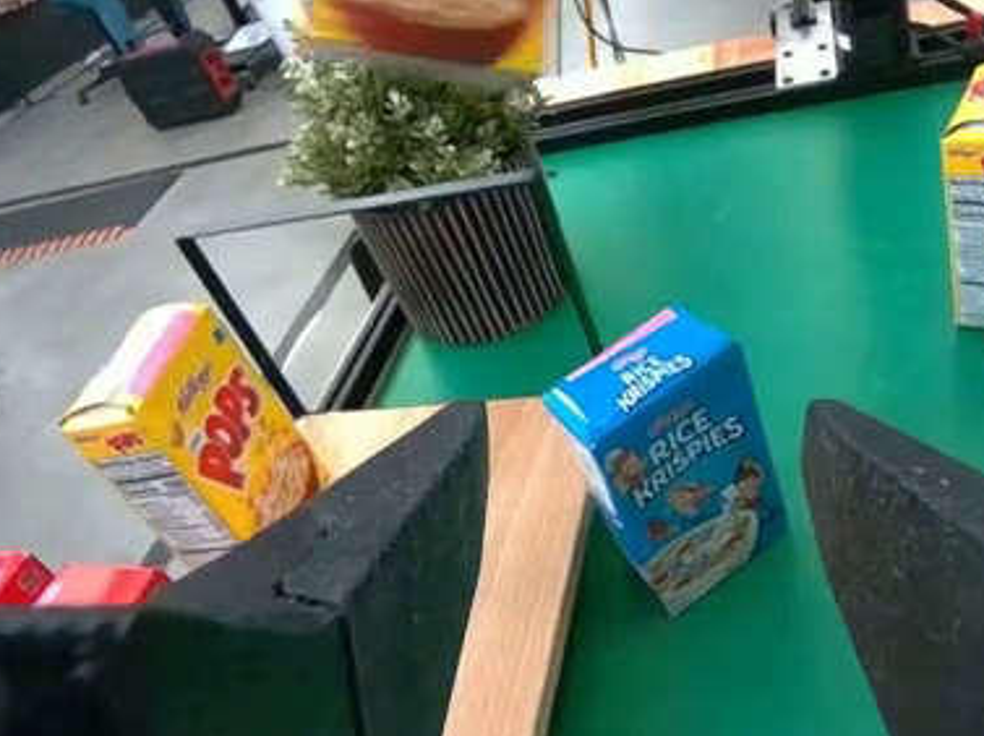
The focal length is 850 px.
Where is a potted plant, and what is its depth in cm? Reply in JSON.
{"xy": [398, 131], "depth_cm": 49.1}
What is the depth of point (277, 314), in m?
2.335
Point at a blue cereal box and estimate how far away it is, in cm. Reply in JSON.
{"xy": [653, 405], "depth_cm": 32.2}
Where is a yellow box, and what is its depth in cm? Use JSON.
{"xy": [178, 424], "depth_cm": 36.0}
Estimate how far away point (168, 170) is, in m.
3.593
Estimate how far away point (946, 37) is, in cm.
67.9
